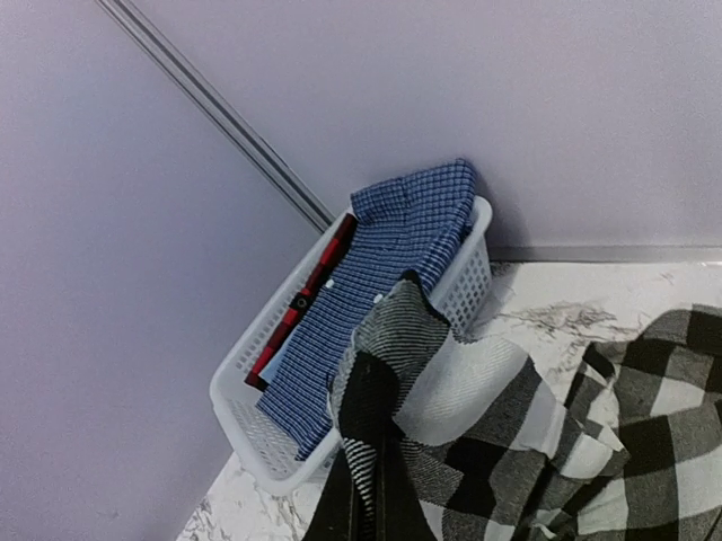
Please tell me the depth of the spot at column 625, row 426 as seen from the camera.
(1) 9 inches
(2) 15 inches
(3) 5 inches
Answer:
(1)
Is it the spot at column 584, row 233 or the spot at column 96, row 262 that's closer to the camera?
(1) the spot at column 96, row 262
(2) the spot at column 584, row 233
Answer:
(2)
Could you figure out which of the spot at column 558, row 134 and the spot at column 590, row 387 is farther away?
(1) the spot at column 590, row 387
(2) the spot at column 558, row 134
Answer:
(2)
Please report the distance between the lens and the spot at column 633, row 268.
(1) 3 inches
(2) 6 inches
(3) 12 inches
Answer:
(3)
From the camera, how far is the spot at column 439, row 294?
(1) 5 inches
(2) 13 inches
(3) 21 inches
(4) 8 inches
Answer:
(2)
